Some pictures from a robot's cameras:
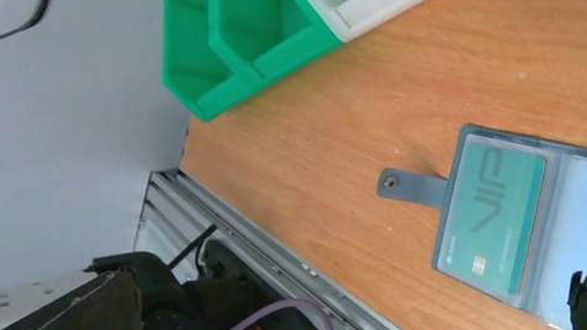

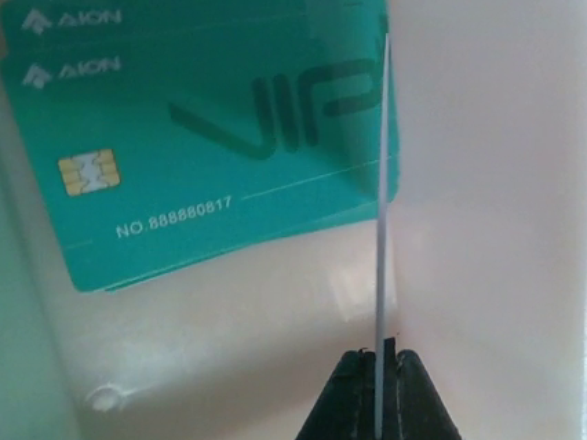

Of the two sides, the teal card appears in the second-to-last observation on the right.
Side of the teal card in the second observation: left.
